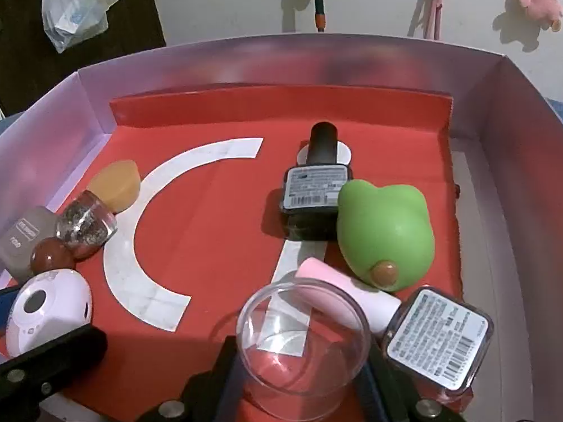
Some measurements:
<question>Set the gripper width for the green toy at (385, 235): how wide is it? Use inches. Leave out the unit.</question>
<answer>1.4</answer>
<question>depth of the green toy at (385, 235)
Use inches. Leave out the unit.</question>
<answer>4.6</answer>
